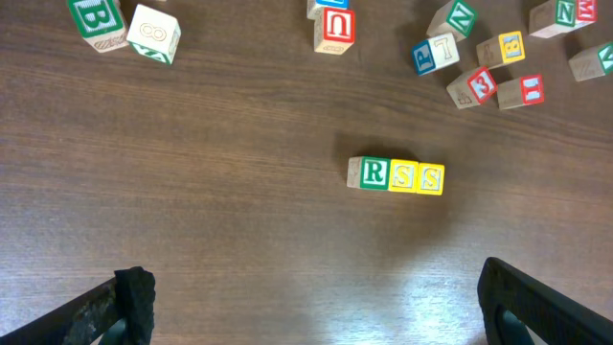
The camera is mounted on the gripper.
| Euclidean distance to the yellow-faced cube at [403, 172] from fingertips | 228 mm |
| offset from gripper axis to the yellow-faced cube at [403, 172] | right by 94 mm, down by 59 mm |
